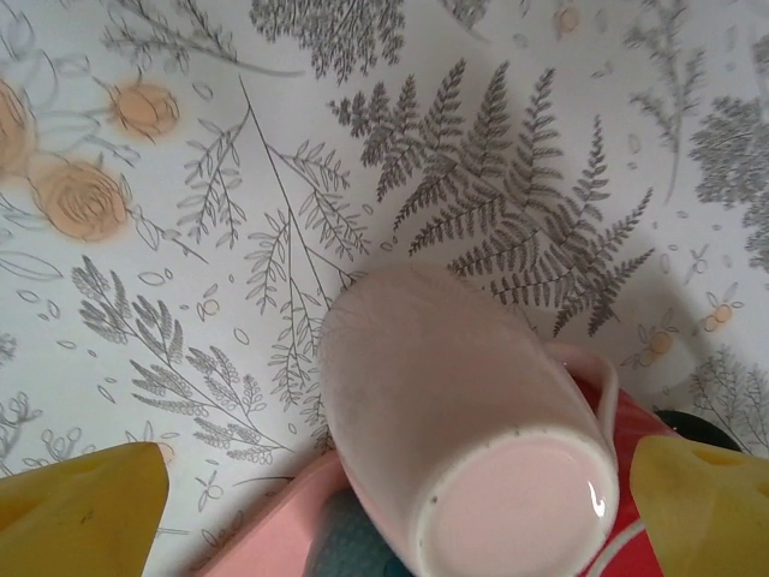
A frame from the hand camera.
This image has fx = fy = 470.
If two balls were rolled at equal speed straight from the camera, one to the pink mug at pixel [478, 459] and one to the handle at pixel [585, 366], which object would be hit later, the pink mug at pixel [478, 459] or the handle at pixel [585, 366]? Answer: the handle
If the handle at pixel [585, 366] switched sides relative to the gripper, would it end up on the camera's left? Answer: yes
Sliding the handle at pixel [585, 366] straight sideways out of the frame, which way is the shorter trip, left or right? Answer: right
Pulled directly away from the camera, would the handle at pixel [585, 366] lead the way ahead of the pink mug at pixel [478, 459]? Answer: yes
